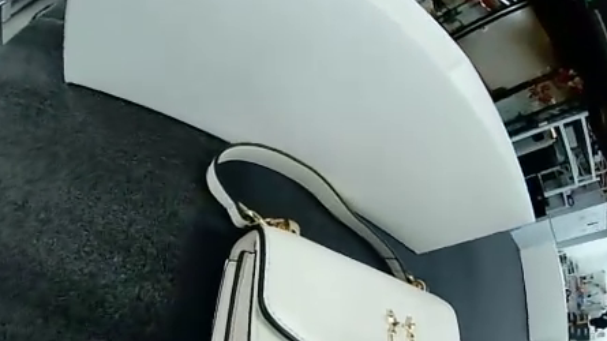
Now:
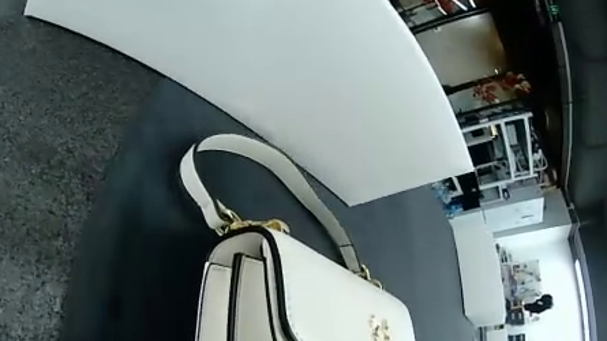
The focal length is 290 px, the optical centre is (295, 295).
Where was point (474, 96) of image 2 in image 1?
[530, 97]
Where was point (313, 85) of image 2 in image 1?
[375, 149]
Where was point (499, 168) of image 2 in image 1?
[563, 173]
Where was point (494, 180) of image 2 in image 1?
[558, 186]
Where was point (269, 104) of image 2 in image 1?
[334, 167]
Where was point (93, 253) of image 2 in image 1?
[180, 329]
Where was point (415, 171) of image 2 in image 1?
[478, 221]
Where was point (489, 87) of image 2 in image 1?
[543, 87]
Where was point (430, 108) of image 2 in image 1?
[490, 165]
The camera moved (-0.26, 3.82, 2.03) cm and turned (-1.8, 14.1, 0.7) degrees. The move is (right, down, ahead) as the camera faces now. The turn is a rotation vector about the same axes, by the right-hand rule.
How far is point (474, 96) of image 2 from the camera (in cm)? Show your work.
Match in image 1: (530, 97)
Lens distortion: too large to triangulate
Depth by eye ≈ 206.3 cm
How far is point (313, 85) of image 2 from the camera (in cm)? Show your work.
Match in image 1: (375, 149)
Lens distortion: too large to triangulate
Depth by eye ≈ 16.1 cm
